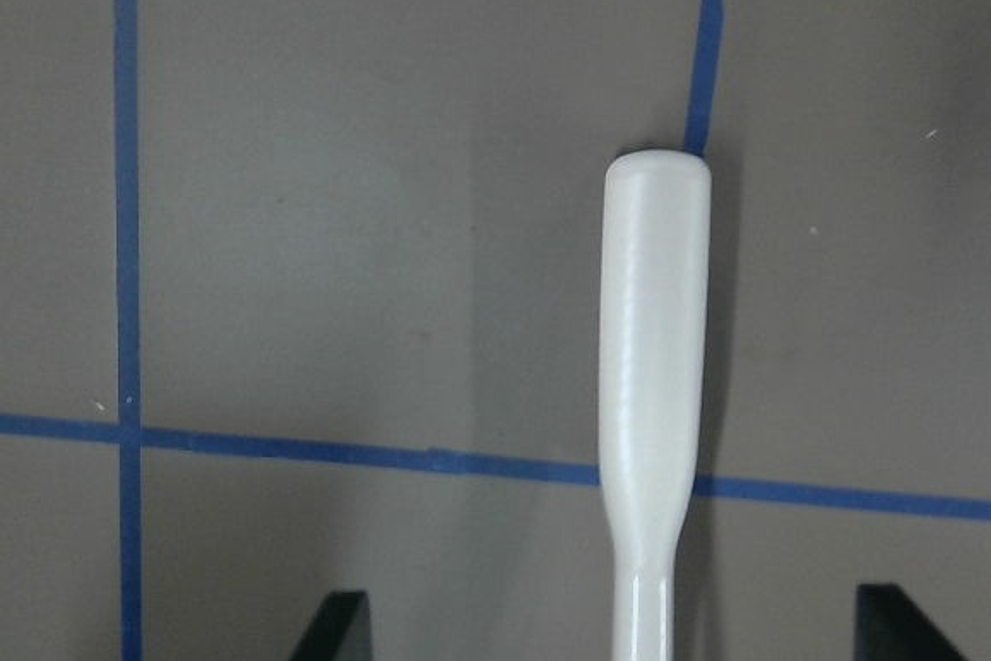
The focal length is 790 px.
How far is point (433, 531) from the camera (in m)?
0.366
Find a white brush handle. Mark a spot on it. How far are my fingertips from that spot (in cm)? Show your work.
Where the fingertips would meet: pixel (611, 612), depth ≈ 16.0 cm
White brush handle: pixel (656, 190), depth ≈ 27.8 cm
Ahead = object depth − fingertip depth = 27.8 − 16.0 = 11.8 cm
Right of the fingertips ≈ 2.4 cm
Down from the fingertips ≈ -10.4 cm
Distance = √(ahead² + right² + down²) = √(11.8² + 2.4² + (-10.4)²) = 15.9 cm
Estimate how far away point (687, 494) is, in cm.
30.0
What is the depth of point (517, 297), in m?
0.345
